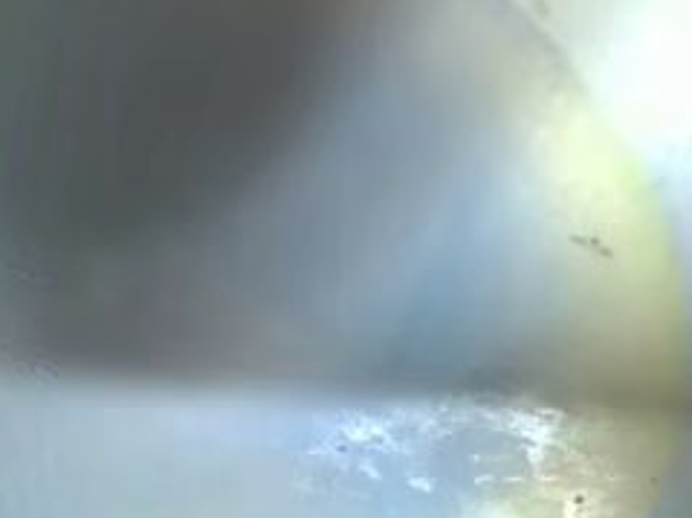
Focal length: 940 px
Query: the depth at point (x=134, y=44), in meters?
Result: about 0.063m
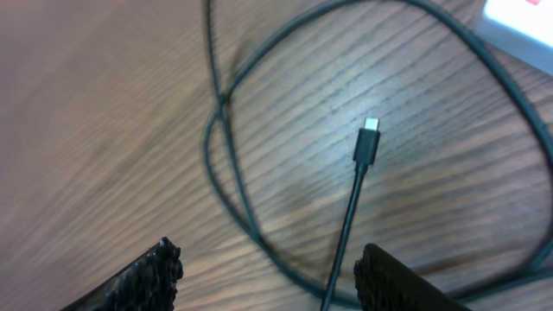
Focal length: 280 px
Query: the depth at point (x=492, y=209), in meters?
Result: about 0.146m
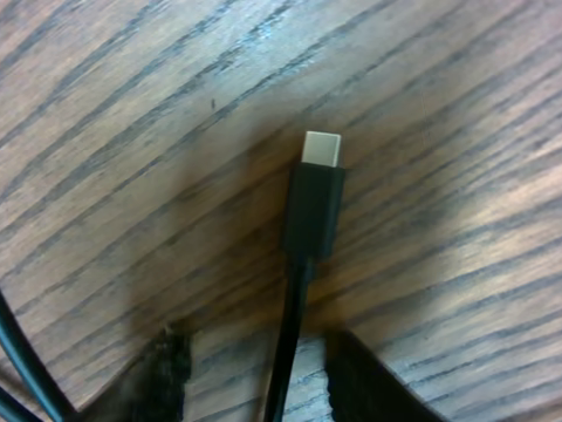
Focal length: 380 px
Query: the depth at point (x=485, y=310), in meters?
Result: about 0.097m
